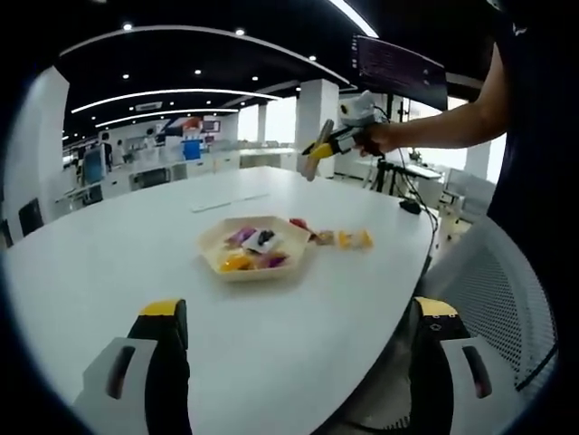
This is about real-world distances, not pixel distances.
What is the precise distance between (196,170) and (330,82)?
3.704 metres

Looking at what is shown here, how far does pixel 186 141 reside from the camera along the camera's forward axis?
2.081 meters

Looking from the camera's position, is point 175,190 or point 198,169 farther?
point 198,169

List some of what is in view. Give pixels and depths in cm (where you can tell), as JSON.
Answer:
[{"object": "pale hexagonal container", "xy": [257, 251], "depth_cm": 33.6}, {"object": "mesh chair", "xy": [507, 290]}]

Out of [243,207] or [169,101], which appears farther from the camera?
[169,101]

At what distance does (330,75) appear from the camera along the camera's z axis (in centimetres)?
354.5

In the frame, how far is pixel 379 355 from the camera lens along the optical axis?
0.559 ft

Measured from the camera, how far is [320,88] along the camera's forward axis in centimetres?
359.1

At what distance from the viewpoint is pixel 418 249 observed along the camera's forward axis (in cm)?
39.4

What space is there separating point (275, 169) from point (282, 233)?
3.141 ft

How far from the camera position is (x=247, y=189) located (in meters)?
0.784

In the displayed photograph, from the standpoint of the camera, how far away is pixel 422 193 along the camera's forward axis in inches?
108.41

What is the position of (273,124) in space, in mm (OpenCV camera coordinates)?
(-739, -2994, 5444)

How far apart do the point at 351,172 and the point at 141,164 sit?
4.706 meters

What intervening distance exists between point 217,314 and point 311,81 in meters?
4.898

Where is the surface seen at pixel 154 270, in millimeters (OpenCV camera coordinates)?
(-269, 94, 277)

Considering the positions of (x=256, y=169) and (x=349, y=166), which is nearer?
(x=256, y=169)

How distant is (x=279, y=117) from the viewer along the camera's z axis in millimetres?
5344
